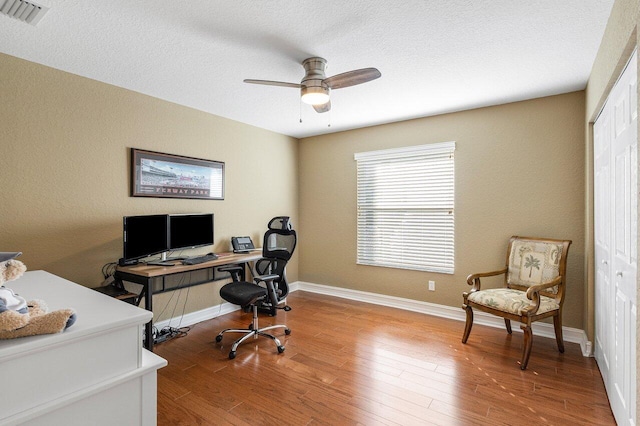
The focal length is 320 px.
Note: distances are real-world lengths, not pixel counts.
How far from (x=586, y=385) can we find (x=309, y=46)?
10.7 feet

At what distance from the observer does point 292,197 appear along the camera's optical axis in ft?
17.1

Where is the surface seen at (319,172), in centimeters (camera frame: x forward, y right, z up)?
(507, -1, 64)

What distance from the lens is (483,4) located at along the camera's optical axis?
1874 mm

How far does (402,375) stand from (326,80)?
240cm

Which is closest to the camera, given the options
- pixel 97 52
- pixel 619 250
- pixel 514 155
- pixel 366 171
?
pixel 619 250

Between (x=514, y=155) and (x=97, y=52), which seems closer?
(x=97, y=52)

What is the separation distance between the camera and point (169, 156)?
3508mm

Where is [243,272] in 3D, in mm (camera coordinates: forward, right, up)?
(3920, -940, -731)

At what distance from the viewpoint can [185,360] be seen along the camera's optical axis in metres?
2.79

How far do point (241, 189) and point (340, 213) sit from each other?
1514mm

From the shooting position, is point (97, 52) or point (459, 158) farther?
point (459, 158)

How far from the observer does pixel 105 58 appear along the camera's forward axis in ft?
8.31

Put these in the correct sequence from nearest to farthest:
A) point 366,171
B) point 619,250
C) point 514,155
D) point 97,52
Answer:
point 619,250, point 97,52, point 514,155, point 366,171

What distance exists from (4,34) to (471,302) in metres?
4.27

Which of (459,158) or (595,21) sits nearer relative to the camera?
(595,21)

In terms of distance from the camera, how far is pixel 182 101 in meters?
3.51

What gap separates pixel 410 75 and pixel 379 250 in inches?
95.8

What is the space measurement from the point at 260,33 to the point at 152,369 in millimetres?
2071

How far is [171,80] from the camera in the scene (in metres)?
2.95

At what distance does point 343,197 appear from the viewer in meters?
4.84

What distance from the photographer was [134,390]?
3.79 feet

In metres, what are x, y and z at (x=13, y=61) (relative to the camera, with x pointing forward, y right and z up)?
(2.50, -2.40, 1.19)
